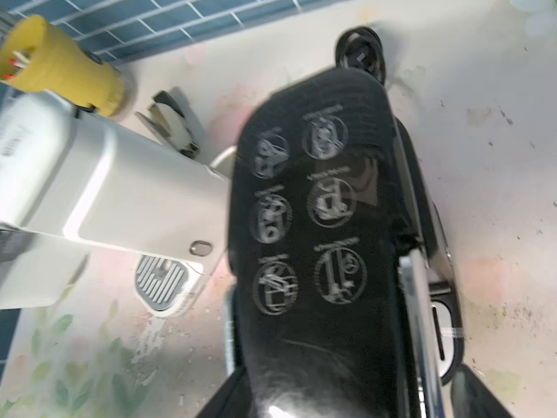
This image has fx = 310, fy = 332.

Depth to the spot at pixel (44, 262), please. It's 33.4 centimetres away.
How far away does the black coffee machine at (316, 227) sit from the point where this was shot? 13.6 centimetres.
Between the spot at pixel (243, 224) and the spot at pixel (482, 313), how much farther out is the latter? Something like 12.8 centimetres.
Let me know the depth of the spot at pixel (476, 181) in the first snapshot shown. I'd estimate 31.8 centimetres.
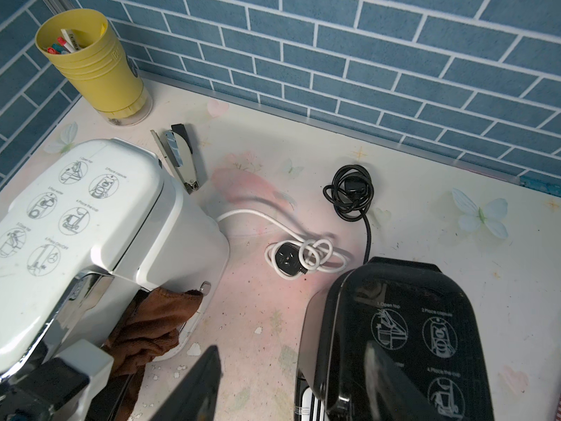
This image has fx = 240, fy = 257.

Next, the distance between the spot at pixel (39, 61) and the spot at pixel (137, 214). 59.3 centimetres
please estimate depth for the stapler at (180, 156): It's 48.1 centimetres away.
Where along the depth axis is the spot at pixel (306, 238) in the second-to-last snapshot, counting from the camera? The spot at pixel (306, 238) in the second-to-last snapshot sits about 13.7 centimetres away.
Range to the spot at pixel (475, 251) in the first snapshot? I'd estimate 30.3 centimetres.
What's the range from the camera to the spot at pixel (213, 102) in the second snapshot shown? 57.3 centimetres or so.
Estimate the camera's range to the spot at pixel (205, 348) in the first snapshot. Roughly 44.9 centimetres.
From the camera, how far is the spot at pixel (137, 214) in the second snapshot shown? 20.8 centimetres, roughly.
